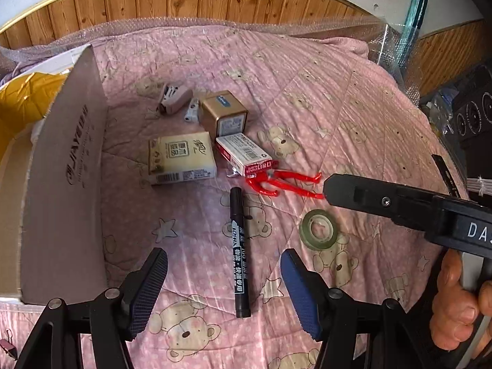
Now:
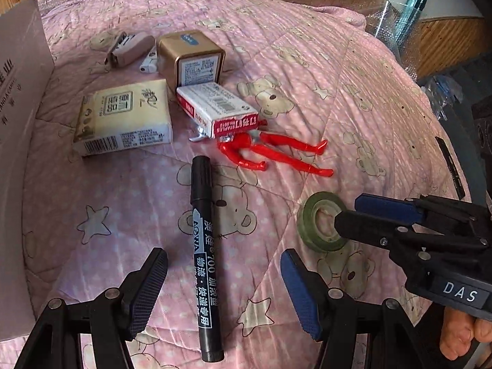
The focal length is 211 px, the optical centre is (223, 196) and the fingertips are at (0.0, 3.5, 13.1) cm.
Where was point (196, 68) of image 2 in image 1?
[229, 124]
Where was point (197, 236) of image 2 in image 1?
[235, 236]
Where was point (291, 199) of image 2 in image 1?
[294, 215]
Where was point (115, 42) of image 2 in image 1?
[161, 92]
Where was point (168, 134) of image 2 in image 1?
[213, 172]
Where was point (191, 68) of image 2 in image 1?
[226, 124]
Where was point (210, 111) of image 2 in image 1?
[241, 158]
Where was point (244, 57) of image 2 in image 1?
[261, 106]
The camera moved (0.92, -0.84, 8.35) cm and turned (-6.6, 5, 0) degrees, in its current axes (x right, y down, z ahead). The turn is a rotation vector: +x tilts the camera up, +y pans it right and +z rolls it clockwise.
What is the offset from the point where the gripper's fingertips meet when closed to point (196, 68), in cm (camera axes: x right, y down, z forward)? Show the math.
In image 1: (229, 124)
Lens distortion: too large to triangulate
Depth ≈ 15.6 cm
Right of the camera ≈ -2.3 cm
Down from the camera ≈ -11.0 cm
Offset = (right, down, depth) − fingertips = (-2.3, -11.0, 15.6) − (0.0, 3.5, 13.1) = (-2.3, -14.5, 2.5) cm
Would closing now pinch that exact spot? no
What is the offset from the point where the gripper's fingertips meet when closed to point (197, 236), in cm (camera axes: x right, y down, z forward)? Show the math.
In image 1: (235, 236)
Lens distortion: small
Without the rotation = (235, 236) rotated by (6.6, -5, 0) degrees = (217, 211)
Parallax in y = 211 − 236 = -25 px
Pixels from centre = 211 − 196 = 15 px
Depth = (focal length × move down − pixels from centre × move ahead) ÷ parallax = (211 × (-0.84) − 15 × 8.35) ÷ (-25) = (-177.24 − 125.25) ÷ (-25) = -302.49 ÷ (-25) = 12.1 cm
Right of the camera = (x − centre x) × depth ÷ focal length = (197 − 223) × 12.1 ÷ 211 = -1.5 cm
Down from the camera = (y − centre y) × depth ÷ focal length = (236 − 196) × 12.1 ÷ 211 = 2.3 cm
Offset = (right, down, depth) − fingertips = (-1.5, 2.3, 12.1) − (0.0, 3.5, 13.1) = (-1.5, -1.2, -1.0) cm
Would closing now pinch that exact spot? maybe
